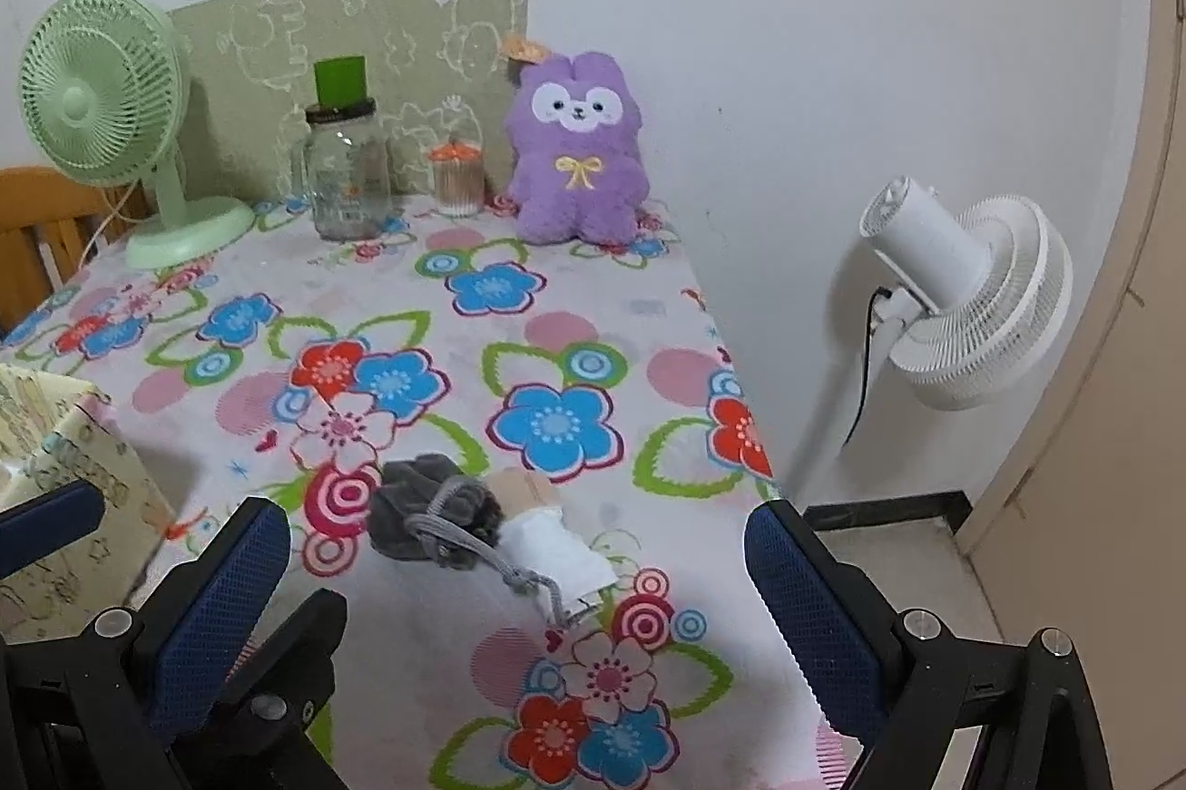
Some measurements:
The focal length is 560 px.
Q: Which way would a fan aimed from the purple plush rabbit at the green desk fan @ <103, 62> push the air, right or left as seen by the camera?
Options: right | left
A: left
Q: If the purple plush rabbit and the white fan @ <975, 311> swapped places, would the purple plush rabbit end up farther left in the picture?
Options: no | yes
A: no
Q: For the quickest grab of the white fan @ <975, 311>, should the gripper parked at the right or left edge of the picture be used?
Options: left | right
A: right
